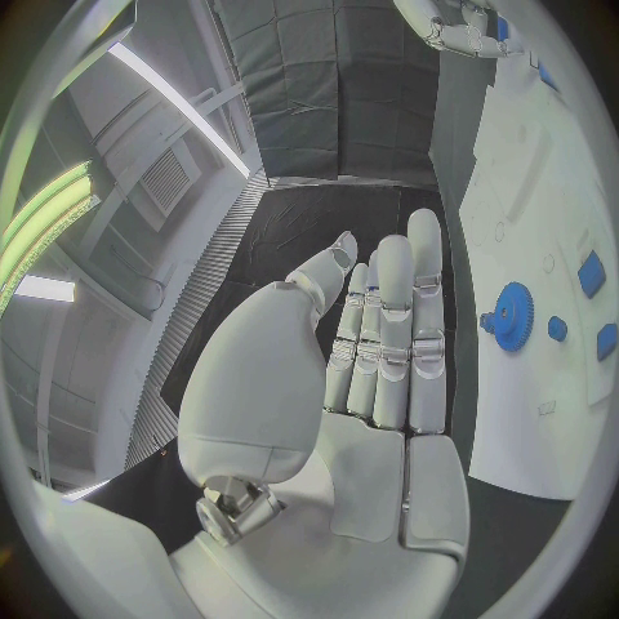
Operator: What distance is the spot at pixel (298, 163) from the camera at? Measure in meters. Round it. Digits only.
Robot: 1.11
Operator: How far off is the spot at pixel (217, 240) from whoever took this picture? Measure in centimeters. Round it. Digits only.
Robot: 126
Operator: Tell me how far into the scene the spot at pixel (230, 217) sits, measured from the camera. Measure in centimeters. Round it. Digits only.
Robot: 137
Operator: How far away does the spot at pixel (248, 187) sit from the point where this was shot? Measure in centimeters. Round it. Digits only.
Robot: 152
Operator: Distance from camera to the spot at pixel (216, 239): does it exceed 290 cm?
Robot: No
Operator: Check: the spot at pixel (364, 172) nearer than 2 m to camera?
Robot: Yes
